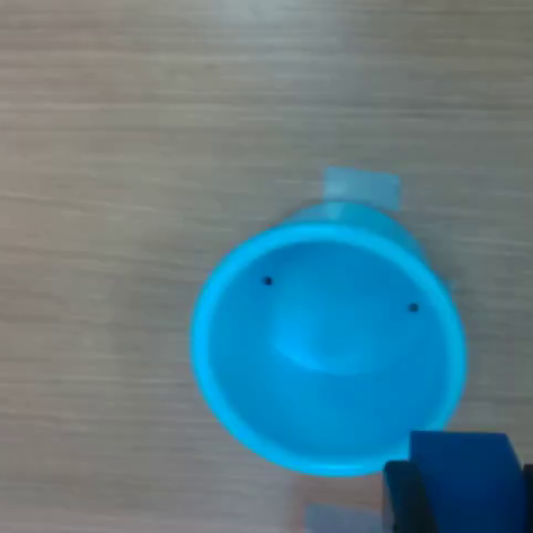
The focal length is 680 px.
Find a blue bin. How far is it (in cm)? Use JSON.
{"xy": [328, 345], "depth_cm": 31.5}
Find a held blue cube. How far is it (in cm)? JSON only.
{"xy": [466, 483], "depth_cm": 15.8}
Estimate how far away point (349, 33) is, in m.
0.278
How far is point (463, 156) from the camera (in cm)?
28.9
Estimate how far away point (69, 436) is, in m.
0.355
